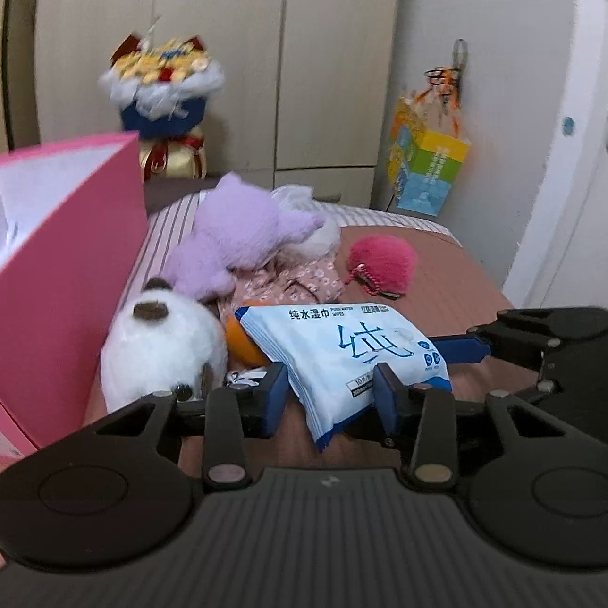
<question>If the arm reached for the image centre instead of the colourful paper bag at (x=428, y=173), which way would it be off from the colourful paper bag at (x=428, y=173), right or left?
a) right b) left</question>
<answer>b)</answer>
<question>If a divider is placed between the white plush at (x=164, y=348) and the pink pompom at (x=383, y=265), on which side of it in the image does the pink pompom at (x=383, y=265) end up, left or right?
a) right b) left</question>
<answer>a)</answer>
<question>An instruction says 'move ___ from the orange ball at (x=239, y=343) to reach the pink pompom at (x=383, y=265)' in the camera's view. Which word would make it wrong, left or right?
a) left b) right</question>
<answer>a)</answer>
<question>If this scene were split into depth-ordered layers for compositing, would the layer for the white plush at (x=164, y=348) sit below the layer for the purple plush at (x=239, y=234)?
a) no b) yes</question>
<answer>a)</answer>
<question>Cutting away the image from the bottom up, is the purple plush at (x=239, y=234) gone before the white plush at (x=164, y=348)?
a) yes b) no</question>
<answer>b)</answer>
